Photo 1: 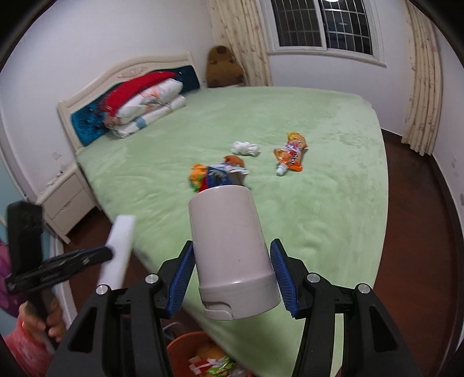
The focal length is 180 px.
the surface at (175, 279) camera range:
0.08 meters
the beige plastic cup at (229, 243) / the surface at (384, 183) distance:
0.43 meters
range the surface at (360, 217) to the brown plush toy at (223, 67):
2.48 meters
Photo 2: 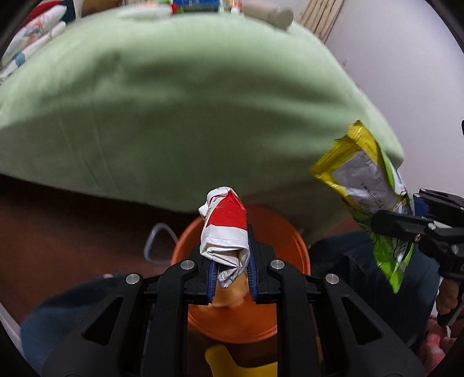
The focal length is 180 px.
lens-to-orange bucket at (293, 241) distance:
0.31 meters
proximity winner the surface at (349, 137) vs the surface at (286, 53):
the surface at (349, 137)
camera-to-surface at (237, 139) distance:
0.18 meters
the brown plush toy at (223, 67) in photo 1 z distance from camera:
1.91 meters
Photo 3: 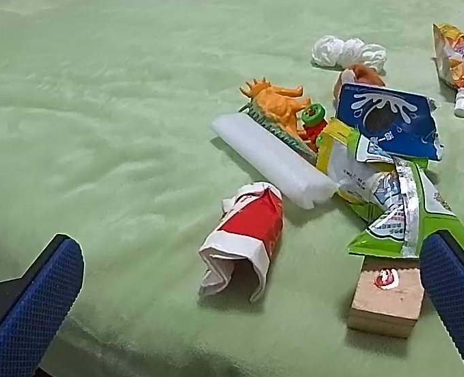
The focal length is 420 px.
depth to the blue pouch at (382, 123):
0.29 meters
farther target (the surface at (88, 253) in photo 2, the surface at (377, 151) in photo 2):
the surface at (88, 253) in photo 2
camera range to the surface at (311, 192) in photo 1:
0.33 meters
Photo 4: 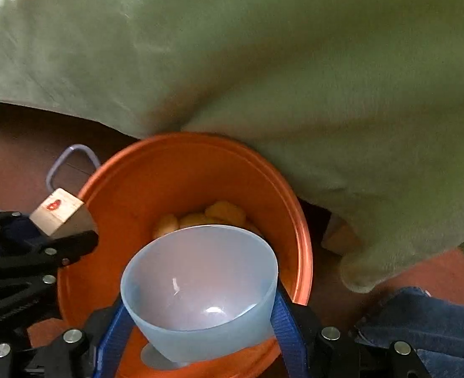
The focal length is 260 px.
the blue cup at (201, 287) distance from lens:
0.13 meters
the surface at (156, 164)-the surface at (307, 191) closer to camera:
the surface at (307, 191)
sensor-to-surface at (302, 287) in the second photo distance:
0.06 meters
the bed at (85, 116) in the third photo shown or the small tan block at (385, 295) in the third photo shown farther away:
the bed
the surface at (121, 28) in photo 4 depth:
0.12 meters
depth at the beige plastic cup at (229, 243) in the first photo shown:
0.09 meters
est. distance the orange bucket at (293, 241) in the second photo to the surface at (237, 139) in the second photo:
0.22 meters
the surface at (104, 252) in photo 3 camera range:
0.26 meters
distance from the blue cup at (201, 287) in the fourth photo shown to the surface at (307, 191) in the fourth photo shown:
0.13 meters
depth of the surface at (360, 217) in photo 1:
0.27 meters
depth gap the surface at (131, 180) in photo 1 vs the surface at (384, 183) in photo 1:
0.20 meters
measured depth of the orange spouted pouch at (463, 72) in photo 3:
0.38 meters
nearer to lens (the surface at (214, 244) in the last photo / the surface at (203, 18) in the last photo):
the surface at (203, 18) in the last photo
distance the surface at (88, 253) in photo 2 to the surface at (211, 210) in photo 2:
0.60 meters
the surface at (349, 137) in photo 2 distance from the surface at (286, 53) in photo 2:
0.11 meters
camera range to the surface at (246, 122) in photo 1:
0.70 meters
